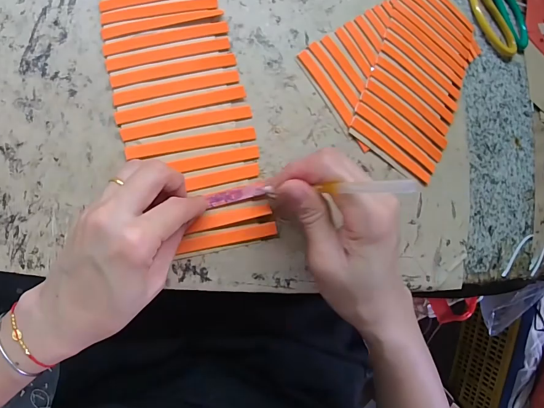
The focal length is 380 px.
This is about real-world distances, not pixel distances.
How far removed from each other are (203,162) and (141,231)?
0.091 m

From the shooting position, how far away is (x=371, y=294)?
0.703ft

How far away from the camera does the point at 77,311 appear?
18.3 cm

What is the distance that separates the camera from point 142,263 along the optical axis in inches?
7.32

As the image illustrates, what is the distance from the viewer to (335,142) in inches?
11.51

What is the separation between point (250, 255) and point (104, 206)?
123 millimetres

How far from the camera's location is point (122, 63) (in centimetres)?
24.7

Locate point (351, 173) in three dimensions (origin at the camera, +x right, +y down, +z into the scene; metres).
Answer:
(0.044, -0.016, 0.203)

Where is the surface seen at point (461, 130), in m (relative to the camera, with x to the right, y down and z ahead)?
(0.187, -0.067, 0.328)

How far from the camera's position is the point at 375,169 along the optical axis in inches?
11.93

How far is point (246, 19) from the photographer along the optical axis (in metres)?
0.272

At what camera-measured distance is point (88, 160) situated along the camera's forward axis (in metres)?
0.243

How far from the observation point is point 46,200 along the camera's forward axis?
0.234 meters

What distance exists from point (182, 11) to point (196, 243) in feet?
0.579

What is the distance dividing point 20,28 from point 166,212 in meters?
0.194

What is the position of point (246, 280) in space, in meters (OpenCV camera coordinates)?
(-0.018, 0.056, 0.276)
